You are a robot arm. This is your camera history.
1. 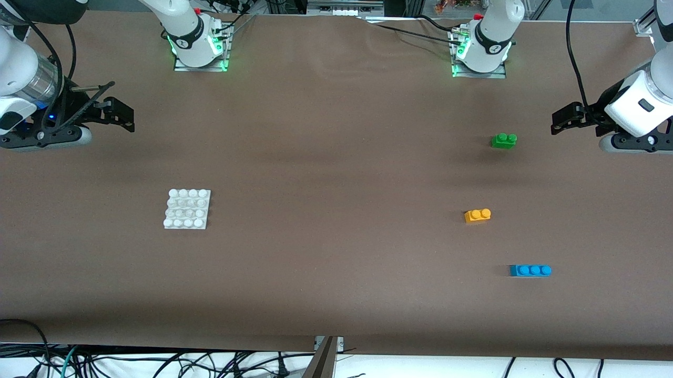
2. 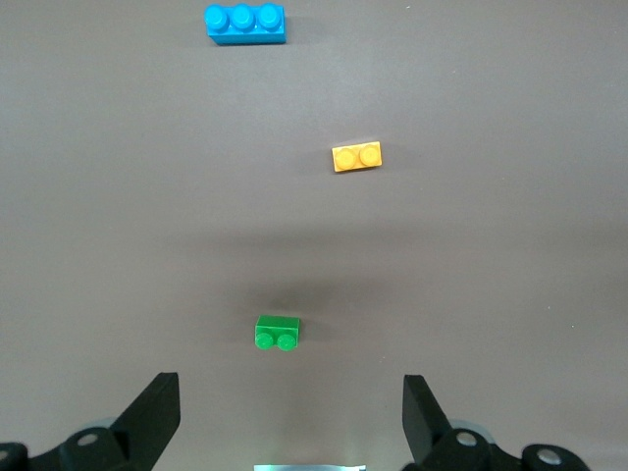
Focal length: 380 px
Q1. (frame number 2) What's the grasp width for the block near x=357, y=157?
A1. Around 3.2 cm.

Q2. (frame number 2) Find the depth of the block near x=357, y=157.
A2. Around 49.6 cm.

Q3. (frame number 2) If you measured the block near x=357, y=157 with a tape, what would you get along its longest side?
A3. Around 6.2 cm.

